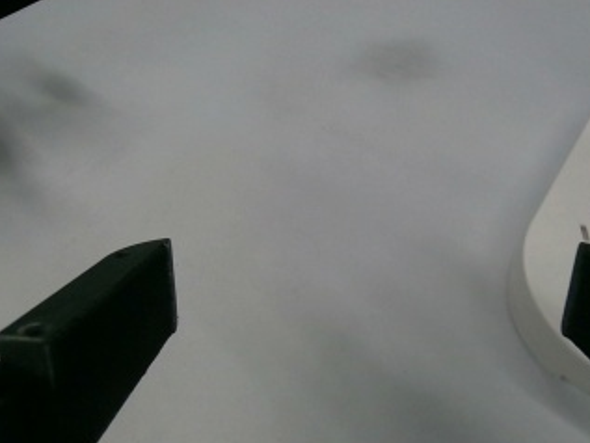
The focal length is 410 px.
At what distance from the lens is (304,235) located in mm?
223

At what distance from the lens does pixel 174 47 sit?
1.205 ft

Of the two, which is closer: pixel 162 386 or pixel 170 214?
pixel 162 386

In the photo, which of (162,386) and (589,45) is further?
(589,45)

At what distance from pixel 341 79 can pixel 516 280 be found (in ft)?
0.631

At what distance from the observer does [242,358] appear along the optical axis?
0.192m

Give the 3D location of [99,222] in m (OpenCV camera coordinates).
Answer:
(-0.121, 0.001, 0.263)

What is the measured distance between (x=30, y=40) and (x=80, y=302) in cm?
47.2

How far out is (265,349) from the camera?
19.2 centimetres

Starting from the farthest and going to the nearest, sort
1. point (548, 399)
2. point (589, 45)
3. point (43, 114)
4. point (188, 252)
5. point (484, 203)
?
point (43, 114)
point (589, 45)
point (188, 252)
point (484, 203)
point (548, 399)

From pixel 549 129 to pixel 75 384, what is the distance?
0.261 m

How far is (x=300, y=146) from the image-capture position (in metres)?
0.264

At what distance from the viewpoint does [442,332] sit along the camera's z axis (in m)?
0.178

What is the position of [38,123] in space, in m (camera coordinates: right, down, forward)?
(-0.205, -0.078, 0.340)

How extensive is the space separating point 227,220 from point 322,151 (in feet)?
0.240

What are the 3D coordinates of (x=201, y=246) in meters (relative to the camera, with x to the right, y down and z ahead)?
(-0.052, 0.014, 0.234)

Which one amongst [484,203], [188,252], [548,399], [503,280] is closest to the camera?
[548,399]

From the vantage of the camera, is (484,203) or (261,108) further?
(261,108)

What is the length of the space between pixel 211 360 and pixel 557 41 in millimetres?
306

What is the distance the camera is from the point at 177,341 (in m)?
0.204

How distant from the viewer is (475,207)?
8.27 inches

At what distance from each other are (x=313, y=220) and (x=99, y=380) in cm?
16.7

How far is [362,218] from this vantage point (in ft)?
0.727
